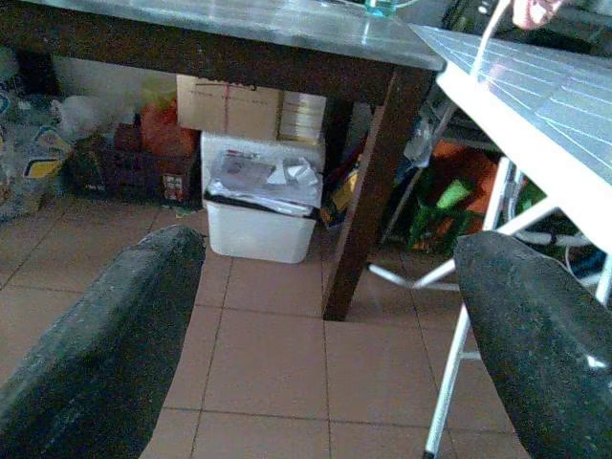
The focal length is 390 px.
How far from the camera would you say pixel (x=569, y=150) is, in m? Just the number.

0.361

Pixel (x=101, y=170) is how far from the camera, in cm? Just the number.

123.8

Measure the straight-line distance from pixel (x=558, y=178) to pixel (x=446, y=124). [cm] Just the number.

70.5

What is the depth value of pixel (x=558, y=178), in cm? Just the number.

36.3

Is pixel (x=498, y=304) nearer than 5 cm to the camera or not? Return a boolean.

false

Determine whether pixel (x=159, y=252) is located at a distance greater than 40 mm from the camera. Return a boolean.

true

